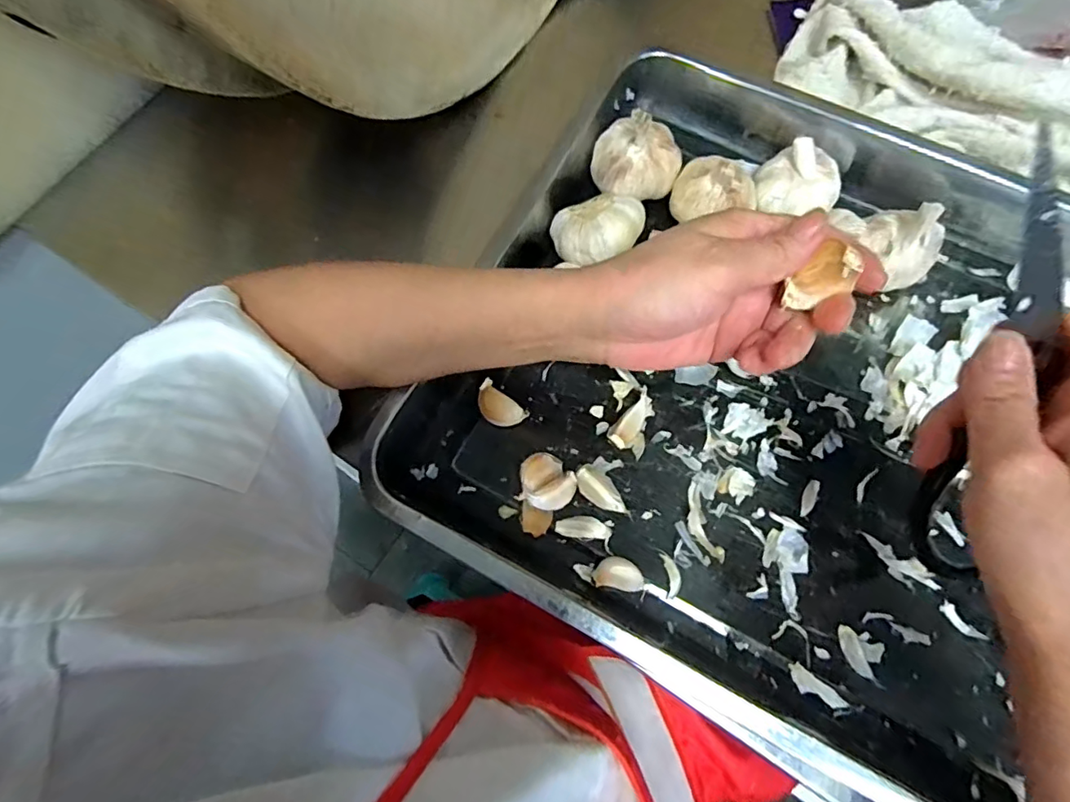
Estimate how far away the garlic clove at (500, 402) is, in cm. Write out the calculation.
Endpoints: (480, 385), (522, 422)
Physical size ≈ 3.7 cm
Apparent size = √((522 - 480)² + (422 - 385)²) = 56 px
Focal length ≈ 540 px
Depth = focal length · physical size / apparent size = 540 · 3.7 / 56 = 35.7 cm
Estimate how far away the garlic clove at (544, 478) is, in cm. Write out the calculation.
Endpoints: (548, 453), (548, 512)
Physical size ≈ 3.7 cm
Apparent size = 512 - 453 = 59 px
Depth = focal length · physical size / apparent size = 540 · 3.7 / 59 = 33.9 cm
